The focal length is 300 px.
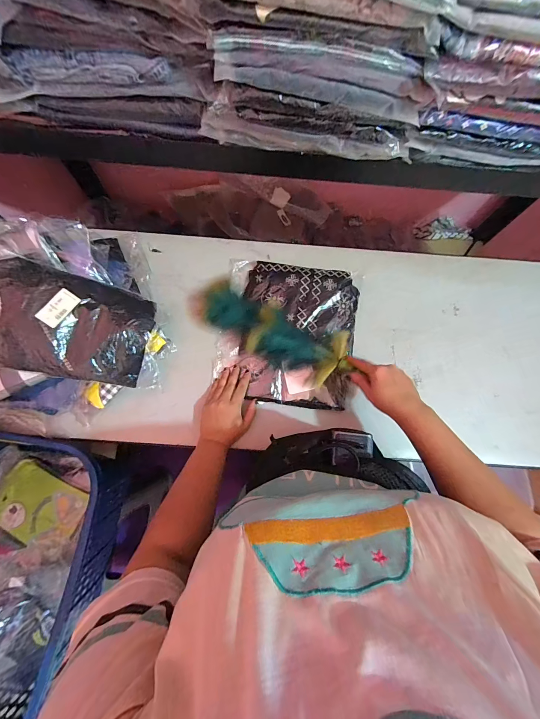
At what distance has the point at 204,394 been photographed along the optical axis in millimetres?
572

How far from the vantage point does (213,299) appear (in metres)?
0.618

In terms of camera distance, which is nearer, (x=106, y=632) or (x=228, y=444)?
(x=106, y=632)

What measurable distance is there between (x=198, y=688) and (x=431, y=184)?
1263mm

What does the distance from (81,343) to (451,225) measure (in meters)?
1.296

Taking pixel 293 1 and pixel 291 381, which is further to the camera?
pixel 291 381

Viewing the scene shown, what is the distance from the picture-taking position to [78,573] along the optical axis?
510mm

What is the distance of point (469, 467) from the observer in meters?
0.390

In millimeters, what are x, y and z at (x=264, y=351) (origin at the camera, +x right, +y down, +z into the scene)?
(-11, -15, 574)

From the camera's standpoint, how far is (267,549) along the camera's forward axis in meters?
0.222

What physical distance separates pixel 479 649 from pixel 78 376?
55.1 cm

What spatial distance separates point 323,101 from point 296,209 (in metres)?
0.664

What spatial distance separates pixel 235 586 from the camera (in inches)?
7.98

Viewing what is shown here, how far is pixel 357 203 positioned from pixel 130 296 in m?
0.941

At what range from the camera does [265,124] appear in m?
0.437

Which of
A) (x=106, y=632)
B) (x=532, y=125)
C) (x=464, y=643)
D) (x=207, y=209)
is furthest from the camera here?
(x=207, y=209)

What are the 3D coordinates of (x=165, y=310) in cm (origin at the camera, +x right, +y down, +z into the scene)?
(-21.2, -9.8, 60.6)

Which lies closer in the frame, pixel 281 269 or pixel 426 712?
pixel 426 712

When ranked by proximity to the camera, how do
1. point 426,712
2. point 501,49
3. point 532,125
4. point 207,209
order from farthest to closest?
point 207,209 → point 532,125 → point 501,49 → point 426,712

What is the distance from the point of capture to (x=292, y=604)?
0.192 meters

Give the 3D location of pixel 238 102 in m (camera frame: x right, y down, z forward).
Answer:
(-0.042, -0.348, 0.405)

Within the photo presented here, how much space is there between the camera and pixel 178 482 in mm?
437

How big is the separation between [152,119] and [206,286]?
27.3cm
